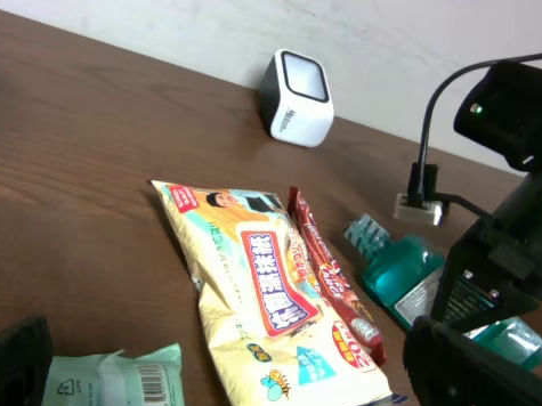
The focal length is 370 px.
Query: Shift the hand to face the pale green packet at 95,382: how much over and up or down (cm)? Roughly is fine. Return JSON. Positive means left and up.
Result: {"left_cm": 7, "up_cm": -9}
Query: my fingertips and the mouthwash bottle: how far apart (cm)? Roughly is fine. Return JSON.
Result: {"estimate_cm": 29}
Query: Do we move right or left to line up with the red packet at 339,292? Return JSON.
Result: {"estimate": "right"}
